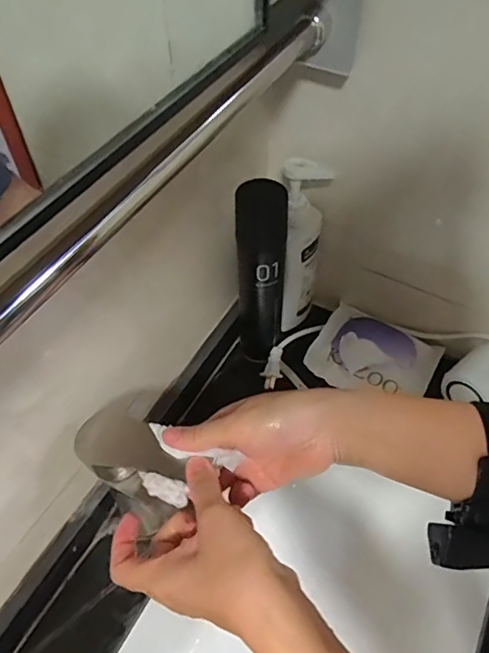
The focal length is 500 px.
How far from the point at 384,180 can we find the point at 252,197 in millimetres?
155

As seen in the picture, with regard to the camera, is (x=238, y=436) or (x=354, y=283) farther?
(x=354, y=283)

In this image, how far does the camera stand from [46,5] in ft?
1.964

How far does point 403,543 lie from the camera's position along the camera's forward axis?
1.947 feet

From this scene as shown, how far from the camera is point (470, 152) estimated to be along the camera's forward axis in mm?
466

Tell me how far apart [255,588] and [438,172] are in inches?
16.44

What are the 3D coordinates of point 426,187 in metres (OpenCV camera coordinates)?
(0.187, -0.142, 0.516)

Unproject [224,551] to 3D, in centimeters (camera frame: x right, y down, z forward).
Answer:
(-1.1, 13.2, 28.8)

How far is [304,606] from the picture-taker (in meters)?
0.278

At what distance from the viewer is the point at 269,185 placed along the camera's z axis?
1.583 feet

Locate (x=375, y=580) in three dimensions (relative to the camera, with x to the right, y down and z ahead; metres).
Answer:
(0.158, 0.306, 0.587)

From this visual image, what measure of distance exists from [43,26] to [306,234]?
40.8cm

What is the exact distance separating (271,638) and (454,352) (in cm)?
46.8

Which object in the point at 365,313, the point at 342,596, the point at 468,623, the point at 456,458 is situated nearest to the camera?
the point at 456,458

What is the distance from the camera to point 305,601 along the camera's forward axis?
283 mm

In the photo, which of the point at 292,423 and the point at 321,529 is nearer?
the point at 292,423

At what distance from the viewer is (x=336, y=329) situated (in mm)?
634

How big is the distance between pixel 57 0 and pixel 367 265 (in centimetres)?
46.8

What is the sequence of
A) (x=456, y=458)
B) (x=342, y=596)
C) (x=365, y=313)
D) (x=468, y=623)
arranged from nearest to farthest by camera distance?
(x=456, y=458) < (x=468, y=623) < (x=342, y=596) < (x=365, y=313)

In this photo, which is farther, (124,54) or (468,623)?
(124,54)

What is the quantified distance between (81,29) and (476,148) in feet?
1.521

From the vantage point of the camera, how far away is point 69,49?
0.629 meters

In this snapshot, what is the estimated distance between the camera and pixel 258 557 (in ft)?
0.944
